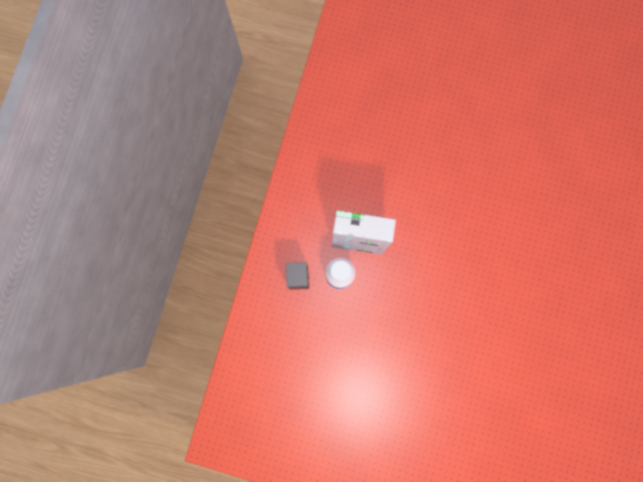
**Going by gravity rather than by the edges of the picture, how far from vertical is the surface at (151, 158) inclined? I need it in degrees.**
0

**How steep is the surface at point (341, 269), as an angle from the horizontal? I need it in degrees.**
0

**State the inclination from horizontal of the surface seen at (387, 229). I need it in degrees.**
0

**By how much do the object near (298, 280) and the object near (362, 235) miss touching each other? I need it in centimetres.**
5.2

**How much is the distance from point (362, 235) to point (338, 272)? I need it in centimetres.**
8.3

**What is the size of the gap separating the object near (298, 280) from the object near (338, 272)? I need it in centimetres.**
2.8

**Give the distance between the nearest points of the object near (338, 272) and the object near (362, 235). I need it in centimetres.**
2.3

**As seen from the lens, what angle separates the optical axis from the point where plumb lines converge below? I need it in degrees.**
8

